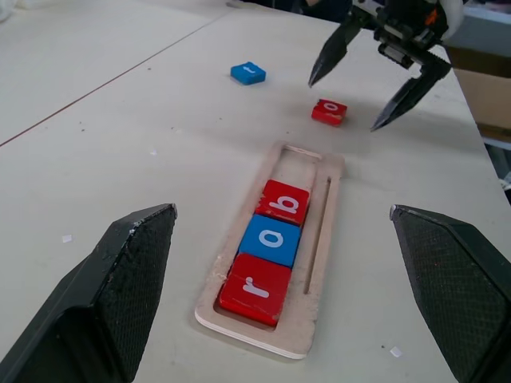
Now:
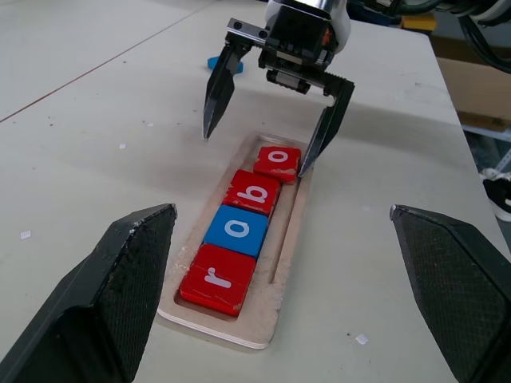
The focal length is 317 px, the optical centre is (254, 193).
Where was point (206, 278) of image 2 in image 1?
[244, 287]
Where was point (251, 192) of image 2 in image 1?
[283, 202]
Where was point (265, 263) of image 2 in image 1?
[300, 273]
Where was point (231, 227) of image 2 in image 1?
[266, 236]
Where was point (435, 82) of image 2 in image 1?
[454, 94]
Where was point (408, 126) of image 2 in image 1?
[429, 138]
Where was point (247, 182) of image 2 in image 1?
[279, 192]
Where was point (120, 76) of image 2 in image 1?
[146, 83]
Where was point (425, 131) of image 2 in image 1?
[447, 143]
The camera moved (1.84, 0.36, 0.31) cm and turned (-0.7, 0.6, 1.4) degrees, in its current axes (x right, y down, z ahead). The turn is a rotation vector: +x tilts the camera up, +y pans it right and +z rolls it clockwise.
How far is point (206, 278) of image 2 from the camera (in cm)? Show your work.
Match in image 1: (244, 287)
Lens distortion: small
With the camera's turn undone = (244, 287) rotated by (0.7, -0.6, -1.4) degrees = (243, 283)
Parallax in x = 243 − 206 = 37 px
Pixels from centre = 243 − 254 = -11 px
Depth = (focal length × move right − pixels from centre × move ahead) ÷ parallax = (317 × 1.84 − (-11) × 0.31) ÷ 37 = (583.28 − (-3.41)) ÷ 37 = 586.69 ÷ 37 = 15.9 cm
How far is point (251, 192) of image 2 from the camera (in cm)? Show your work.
Match in image 1: (283, 202)
Lens distortion: small
With the camera's turn undone = (283, 202) rotated by (0.7, -0.6, -1.4) degrees = (280, 197)
Parallax in x = 280 − 251 = 29 px
Pixels from centre = 280 − 254 = 26 px
Depth = (focal length × move right − pixels from centre × move ahead) ÷ parallax = (317 × 1.84 − 26 × 0.31) ÷ 29 = (583.28 − 8.06) ÷ 29 = 575.22 ÷ 29 = 19.8 cm
